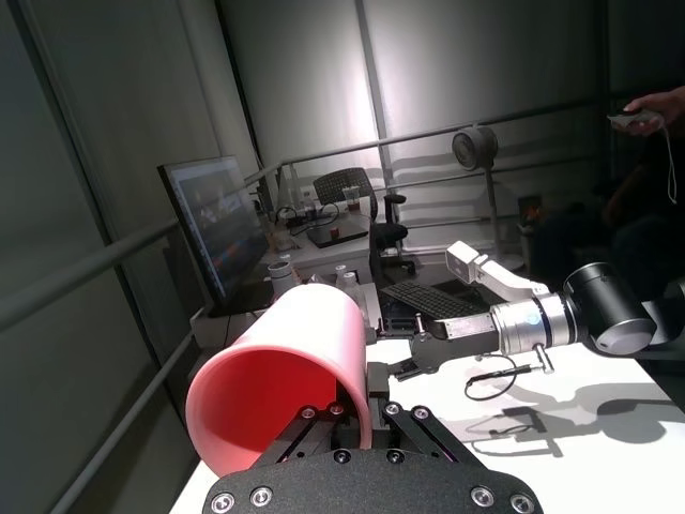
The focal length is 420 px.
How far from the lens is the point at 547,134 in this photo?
2917mm

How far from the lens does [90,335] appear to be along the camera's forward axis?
3.605 feet

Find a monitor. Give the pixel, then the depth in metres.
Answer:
[215, 220], 1.121 metres

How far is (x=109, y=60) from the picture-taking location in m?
1.444

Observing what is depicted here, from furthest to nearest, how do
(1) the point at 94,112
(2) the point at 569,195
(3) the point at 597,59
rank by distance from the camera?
1. (2) the point at 569,195
2. (3) the point at 597,59
3. (1) the point at 94,112

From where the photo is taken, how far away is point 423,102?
9.839ft

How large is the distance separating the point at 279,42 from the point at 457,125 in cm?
142.4

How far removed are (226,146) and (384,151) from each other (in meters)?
1.213

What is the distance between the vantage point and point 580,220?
2229mm

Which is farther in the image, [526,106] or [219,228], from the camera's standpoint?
[526,106]

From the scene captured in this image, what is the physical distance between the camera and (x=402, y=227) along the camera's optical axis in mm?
3103

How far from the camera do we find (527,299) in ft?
1.539

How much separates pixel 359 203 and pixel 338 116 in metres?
1.072

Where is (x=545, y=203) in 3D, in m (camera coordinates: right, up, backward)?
(1.525, 0.387, -3.086)

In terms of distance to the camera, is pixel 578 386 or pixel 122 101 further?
pixel 122 101

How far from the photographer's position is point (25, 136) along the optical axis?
3.342 feet

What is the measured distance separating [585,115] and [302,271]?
2431 millimetres

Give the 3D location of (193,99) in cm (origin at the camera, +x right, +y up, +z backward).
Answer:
(-75.5, 81.4, -216.1)
